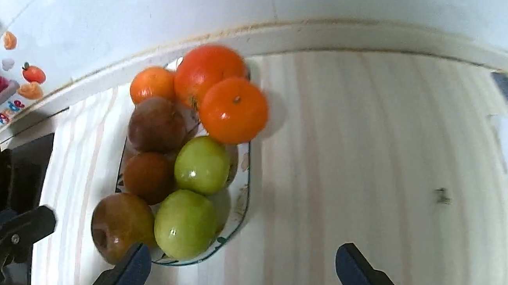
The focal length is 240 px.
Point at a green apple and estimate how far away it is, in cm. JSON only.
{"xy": [186, 223], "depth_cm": 18.8}
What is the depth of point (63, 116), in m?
0.386
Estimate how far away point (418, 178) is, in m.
0.211
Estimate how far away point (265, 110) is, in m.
0.207
